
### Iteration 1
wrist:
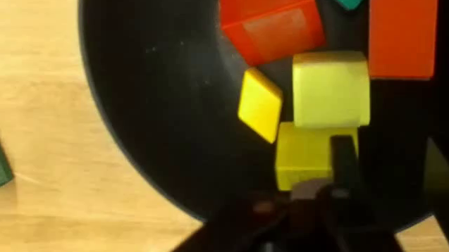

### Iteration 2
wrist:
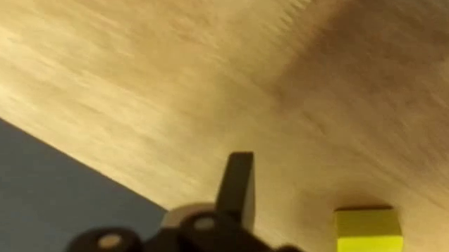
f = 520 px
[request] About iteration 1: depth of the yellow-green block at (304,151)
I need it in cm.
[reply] around 20.9 cm
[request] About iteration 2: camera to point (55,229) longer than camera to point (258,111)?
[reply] yep
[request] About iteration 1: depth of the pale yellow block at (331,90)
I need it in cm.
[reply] around 20.5 cm
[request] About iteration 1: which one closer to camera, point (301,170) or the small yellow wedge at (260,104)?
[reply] point (301,170)
